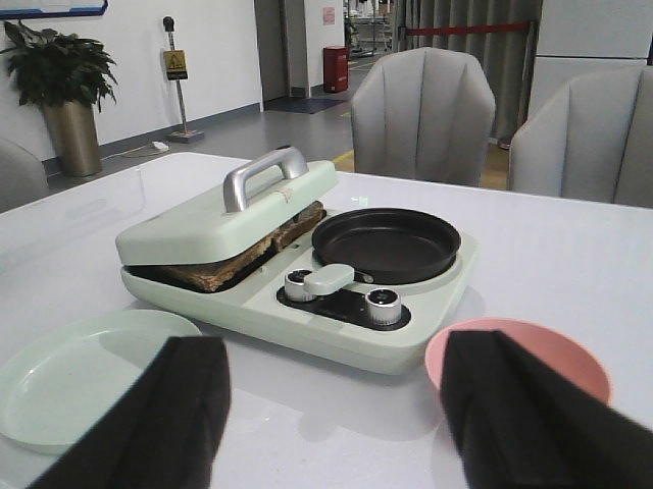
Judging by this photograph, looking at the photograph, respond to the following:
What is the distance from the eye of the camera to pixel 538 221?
0.768 metres

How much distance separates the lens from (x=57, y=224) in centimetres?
83.0

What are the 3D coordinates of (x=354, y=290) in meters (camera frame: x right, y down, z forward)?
(0.030, 0.056, 0.486)

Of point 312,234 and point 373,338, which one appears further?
point 312,234

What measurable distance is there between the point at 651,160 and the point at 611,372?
0.889 metres

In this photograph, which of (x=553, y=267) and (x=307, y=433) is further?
(x=553, y=267)

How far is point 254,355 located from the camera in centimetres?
49.7

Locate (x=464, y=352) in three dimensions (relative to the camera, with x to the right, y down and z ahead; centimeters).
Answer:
(2.7, 2.3, 9.5)

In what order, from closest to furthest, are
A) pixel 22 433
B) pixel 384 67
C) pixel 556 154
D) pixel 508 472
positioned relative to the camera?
pixel 508 472, pixel 22 433, pixel 556 154, pixel 384 67

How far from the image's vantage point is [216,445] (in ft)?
0.316

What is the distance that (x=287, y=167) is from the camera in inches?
22.50

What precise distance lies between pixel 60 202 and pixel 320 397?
71.2cm

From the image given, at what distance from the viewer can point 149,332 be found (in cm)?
52.6

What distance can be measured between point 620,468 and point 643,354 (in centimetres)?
50.4

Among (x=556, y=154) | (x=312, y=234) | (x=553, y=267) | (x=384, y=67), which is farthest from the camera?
(x=384, y=67)

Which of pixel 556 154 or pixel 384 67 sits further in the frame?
pixel 384 67

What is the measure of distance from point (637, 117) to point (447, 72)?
27.13 inches

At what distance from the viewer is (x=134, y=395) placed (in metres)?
0.083

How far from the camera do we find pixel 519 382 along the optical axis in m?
0.085

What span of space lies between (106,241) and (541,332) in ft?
2.015

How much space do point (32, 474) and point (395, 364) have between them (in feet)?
0.945

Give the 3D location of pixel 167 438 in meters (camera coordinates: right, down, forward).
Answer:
(-0.023, 0.031, 0.075)

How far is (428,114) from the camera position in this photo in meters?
1.774
